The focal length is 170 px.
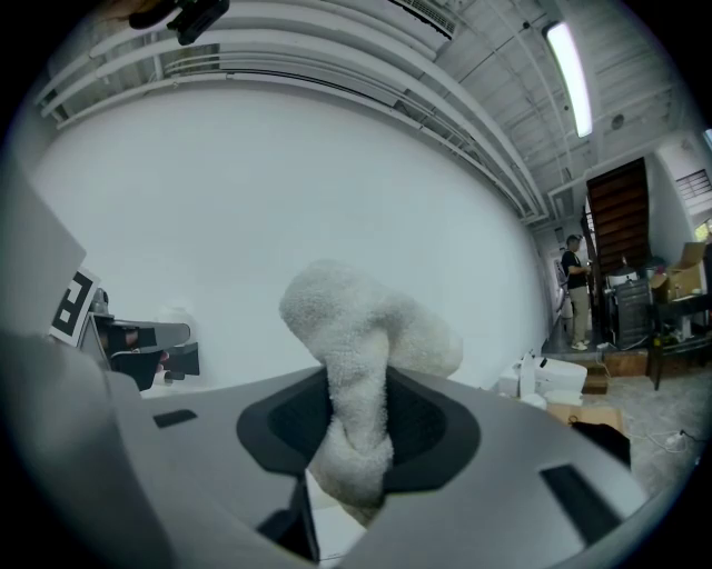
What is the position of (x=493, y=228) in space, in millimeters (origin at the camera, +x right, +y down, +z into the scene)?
(1273, -535, 1300)

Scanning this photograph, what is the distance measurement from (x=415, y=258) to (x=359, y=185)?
41.8cm

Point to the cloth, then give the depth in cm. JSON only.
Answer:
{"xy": [359, 367], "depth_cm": 9.1}

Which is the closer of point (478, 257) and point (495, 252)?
point (478, 257)

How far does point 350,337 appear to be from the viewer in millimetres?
97

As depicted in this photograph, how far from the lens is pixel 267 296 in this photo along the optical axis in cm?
45.9

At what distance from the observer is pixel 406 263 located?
708 mm

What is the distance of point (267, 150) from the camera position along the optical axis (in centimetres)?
52.8

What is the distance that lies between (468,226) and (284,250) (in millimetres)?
1213

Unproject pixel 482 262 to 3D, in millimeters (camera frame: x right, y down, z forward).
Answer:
(877, -155, 1035)

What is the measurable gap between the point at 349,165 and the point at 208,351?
0.903 meters

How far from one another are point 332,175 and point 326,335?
2.421 feet

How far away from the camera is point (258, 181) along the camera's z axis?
49.9 cm

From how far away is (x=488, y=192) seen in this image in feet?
4.994

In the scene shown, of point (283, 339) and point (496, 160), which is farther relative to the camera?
point (496, 160)

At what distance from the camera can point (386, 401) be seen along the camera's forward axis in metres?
0.091

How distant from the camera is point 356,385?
0.295ft

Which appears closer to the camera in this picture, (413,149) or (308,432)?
(308,432)
